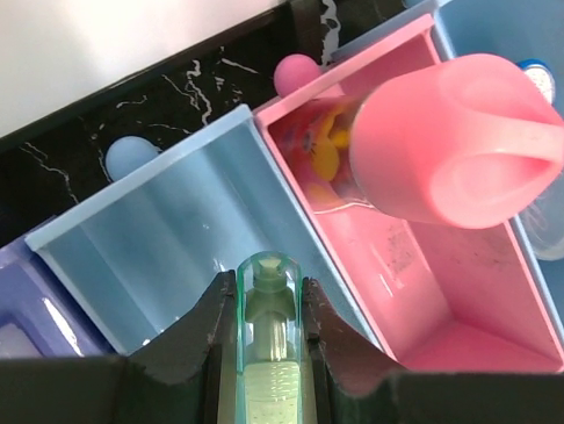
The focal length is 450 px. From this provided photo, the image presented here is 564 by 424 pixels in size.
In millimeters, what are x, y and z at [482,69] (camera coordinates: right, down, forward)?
(45, -32, 104)

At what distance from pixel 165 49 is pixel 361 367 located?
0.147 m

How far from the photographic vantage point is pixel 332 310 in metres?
0.111

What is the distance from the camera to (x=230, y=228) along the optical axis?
0.699 ft

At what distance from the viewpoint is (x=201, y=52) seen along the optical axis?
0.185m

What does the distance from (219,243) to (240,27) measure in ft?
0.310

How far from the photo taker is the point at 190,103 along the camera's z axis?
209 mm

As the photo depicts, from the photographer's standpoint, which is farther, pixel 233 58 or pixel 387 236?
pixel 387 236

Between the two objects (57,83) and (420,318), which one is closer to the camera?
(57,83)

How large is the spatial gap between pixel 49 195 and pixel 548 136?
0.182 meters

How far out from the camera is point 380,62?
186 millimetres

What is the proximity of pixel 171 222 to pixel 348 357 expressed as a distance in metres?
0.140

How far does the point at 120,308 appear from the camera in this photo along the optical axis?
0.191 meters

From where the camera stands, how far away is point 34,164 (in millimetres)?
188

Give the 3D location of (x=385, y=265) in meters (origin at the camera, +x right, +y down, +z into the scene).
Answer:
(0.056, 0.029, 0.246)

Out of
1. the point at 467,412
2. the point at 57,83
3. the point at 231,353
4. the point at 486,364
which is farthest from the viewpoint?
the point at 486,364

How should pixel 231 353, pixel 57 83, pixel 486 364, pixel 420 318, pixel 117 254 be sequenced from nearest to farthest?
pixel 231 353 → pixel 57 83 → pixel 117 254 → pixel 486 364 → pixel 420 318

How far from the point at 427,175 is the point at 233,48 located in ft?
0.462

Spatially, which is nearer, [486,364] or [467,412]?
[467,412]

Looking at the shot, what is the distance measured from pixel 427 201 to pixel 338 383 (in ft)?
0.195

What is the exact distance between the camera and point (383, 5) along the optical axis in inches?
9.40

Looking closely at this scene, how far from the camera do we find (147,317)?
20.5 cm

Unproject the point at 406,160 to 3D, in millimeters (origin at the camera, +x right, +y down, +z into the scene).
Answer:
(29, -12, 107)
